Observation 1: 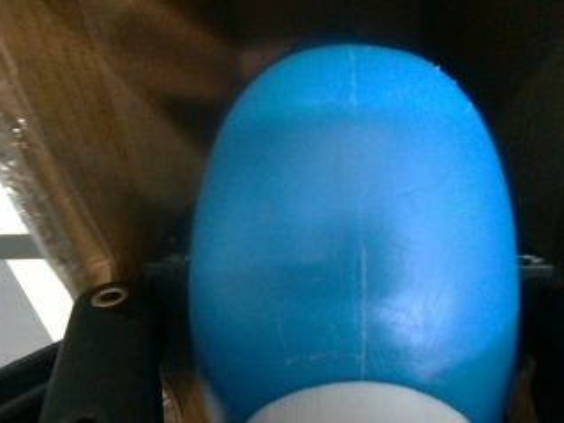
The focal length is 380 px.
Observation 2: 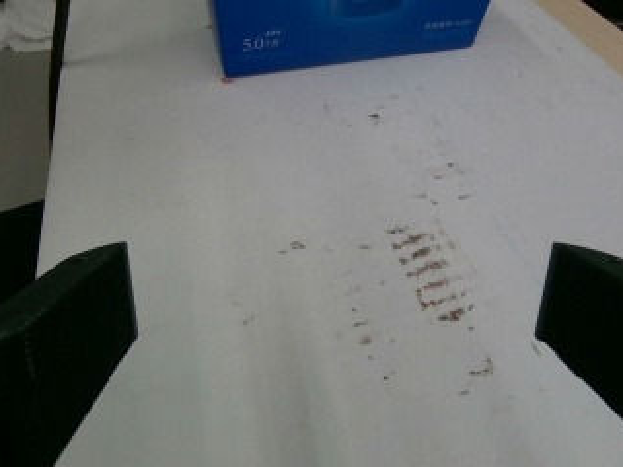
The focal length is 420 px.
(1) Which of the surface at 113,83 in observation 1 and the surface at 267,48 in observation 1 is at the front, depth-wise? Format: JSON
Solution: {"result": "surface at 113,83 in observation 1"}
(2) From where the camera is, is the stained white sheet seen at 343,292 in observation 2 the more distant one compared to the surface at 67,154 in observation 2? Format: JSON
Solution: {"result": false}
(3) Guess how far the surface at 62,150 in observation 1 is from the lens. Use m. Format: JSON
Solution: {"result_m": 0.063}
